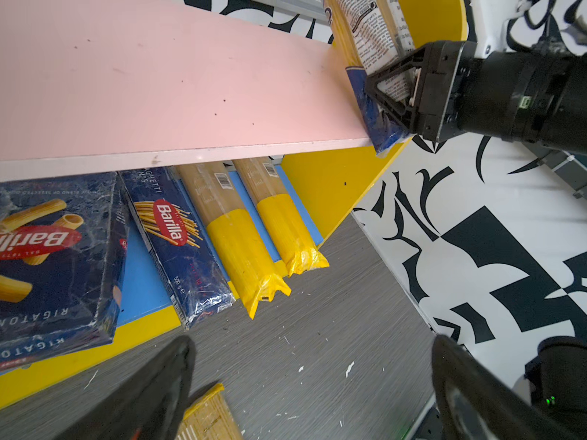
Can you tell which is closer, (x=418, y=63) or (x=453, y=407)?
(x=453, y=407)

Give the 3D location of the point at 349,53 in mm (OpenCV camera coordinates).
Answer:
(61, -167, 254)

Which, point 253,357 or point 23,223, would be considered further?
point 253,357

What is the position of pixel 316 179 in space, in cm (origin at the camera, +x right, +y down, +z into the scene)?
(4.9, -7.6, 48.4)

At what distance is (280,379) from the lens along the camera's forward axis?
0.48 m

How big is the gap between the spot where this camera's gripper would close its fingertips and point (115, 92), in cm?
18.3

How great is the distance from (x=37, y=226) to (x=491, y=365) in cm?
93.4

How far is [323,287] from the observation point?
617mm

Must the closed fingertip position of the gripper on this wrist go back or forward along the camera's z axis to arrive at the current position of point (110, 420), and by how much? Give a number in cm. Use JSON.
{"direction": "back", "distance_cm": 3.1}

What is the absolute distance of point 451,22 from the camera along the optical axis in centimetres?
24.7

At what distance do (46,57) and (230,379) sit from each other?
464mm

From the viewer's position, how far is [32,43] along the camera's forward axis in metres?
0.16

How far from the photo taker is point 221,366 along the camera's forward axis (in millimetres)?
459

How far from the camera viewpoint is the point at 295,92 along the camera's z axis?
0.821 ft

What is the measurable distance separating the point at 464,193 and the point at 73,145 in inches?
27.23

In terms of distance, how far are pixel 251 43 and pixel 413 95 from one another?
18.2cm

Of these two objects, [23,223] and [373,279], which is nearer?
[23,223]

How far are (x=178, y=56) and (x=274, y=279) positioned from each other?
281 mm

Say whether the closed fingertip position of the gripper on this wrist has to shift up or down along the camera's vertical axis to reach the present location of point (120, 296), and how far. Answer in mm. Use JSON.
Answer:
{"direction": "down", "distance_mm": 35}

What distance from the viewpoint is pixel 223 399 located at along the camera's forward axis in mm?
419

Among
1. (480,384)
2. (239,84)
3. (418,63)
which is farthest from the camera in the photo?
(239,84)

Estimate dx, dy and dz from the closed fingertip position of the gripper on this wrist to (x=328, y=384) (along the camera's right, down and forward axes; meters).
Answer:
(0.067, 0.261, 0.407)

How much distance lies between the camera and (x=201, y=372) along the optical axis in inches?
17.49

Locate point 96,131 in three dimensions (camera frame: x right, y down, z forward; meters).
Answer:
(-0.107, -0.046, 0.141)

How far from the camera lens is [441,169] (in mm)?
602

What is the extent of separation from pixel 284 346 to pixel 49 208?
1.382 feet

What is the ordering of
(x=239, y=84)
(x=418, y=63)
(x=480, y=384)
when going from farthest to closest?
(x=239, y=84) → (x=418, y=63) → (x=480, y=384)
